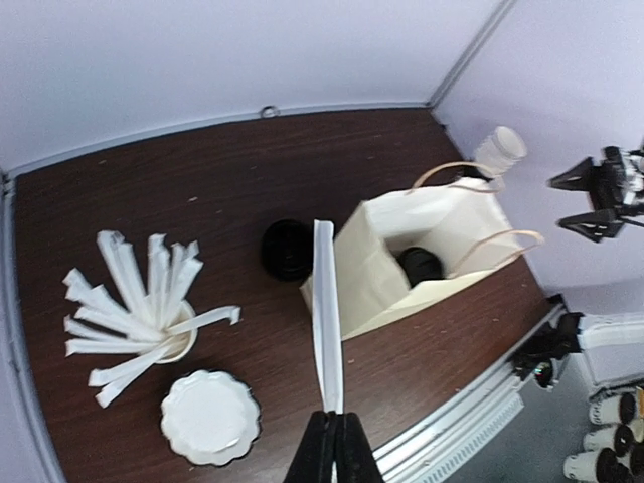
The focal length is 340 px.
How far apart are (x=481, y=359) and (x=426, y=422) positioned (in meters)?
0.19

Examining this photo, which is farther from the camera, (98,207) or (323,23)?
(323,23)

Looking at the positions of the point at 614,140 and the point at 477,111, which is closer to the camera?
the point at 614,140

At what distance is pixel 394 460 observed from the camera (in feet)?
1.61

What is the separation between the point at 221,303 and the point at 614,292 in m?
0.91

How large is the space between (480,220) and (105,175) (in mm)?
654

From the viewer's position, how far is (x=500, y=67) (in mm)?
756

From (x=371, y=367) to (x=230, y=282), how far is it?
27.7 centimetres

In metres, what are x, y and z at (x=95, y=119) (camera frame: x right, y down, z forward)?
(-0.459, -0.259, 0.515)

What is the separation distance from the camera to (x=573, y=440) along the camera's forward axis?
615 millimetres

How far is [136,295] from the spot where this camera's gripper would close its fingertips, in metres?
0.33

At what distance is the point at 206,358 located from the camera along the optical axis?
473 millimetres

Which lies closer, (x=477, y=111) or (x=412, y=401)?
(x=412, y=401)

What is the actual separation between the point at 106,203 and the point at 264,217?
299mm

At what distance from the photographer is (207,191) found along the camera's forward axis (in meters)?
0.59

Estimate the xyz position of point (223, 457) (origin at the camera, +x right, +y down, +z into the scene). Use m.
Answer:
(-0.147, 0.281, 0.391)

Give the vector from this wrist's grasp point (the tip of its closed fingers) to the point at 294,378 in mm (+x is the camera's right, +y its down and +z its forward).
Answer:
(-58, 146, 411)

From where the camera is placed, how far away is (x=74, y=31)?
0.35m

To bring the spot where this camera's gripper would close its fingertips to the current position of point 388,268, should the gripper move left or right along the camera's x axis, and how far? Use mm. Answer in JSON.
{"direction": "right", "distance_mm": 57}

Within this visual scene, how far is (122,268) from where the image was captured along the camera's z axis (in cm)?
30.6

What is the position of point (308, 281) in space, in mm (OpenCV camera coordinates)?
(-37, 48, 553)

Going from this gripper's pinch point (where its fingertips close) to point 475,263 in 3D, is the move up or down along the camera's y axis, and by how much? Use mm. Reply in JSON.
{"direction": "up", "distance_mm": 37}

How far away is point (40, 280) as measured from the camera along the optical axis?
41.9cm

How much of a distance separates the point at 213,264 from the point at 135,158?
277 millimetres

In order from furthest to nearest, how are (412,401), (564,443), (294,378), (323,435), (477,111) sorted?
(477,111)
(564,443)
(412,401)
(294,378)
(323,435)

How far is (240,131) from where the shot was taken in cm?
67.7

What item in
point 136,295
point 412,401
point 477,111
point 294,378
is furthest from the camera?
point 477,111
